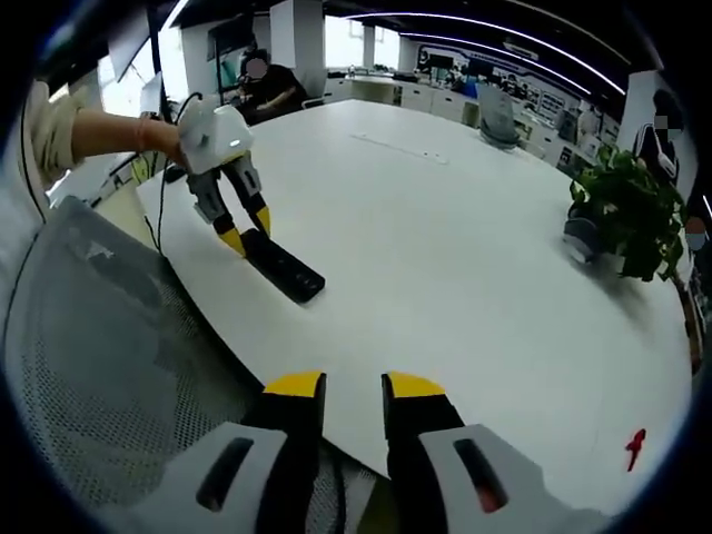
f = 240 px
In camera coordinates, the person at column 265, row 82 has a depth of 167.1cm.
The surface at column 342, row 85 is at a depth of 274.0cm.
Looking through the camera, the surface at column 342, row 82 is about 271.2cm away.
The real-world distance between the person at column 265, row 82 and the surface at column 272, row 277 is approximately 244.1cm.
